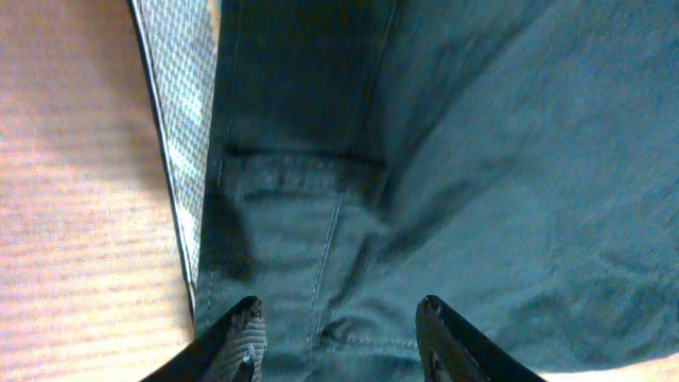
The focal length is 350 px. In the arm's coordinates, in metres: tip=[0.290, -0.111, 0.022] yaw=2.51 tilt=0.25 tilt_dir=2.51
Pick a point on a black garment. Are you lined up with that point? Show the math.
Black garment: pixel (444, 157)
Spot straight below the gripper: (317, 246)
Offset right in the image ≈ 0.047 m
Offset up in the image ≈ 0.029 m
Image right, in the arm's axes = (cos(yaw), sin(yaw)) = (cos(2.51), sin(2.51)) = (-0.807, 0.590)
Image up, in the arm's axes = (-sin(yaw), cos(yaw)) = (-0.590, -0.807)
Move = offset right × image right + offset up × image up = 0.047 × (-0.807, 0.590) + 0.029 × (-0.590, -0.807) = (-0.055, 0.004) m
Target = tip + move = (0.290, -0.111) + (-0.055, 0.004) = (0.235, -0.107) m
Distance to move = √((-0.055)² + 0.004²) = 0.055 m
Lined up (within 0.02 m)? 0.055 ≥ 0.02, so no
